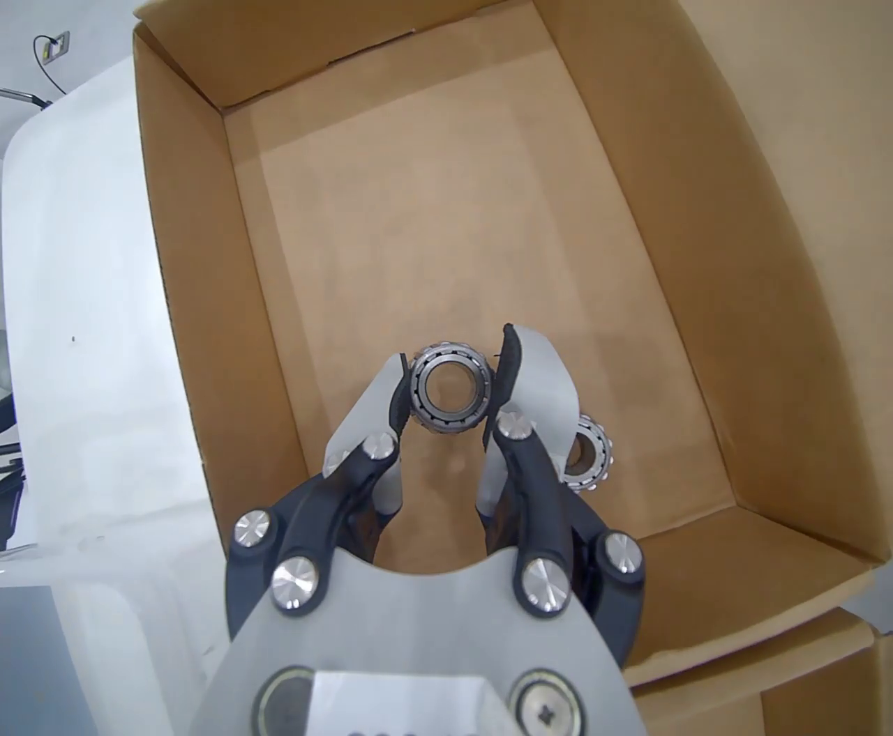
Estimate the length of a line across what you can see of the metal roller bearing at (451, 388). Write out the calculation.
Real size: about 3.4 cm
Endpoints: (451, 342), (451, 433)
Size in the image = 433 - 342 = 91 px
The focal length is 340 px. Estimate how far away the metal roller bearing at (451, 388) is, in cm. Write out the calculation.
Depth = focal length * real size / size in the image = 340 * 3.4 / 91 = 12.7 cm
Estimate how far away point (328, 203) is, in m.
0.183
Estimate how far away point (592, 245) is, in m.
0.165
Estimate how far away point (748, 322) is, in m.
0.120
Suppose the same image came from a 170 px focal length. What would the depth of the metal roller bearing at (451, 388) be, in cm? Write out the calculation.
Depth = focal length * real size / size in the image = 170 * 3.4 / 91 = 6.4 cm
